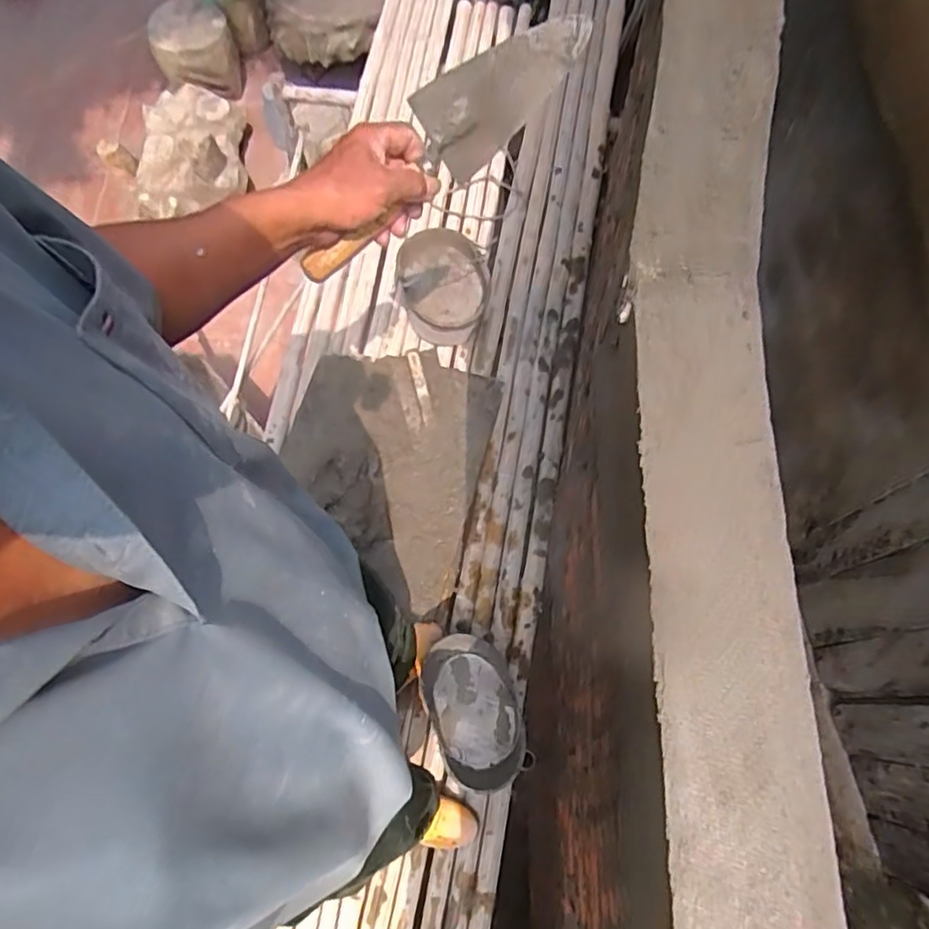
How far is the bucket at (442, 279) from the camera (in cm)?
156.3
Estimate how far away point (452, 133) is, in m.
0.54
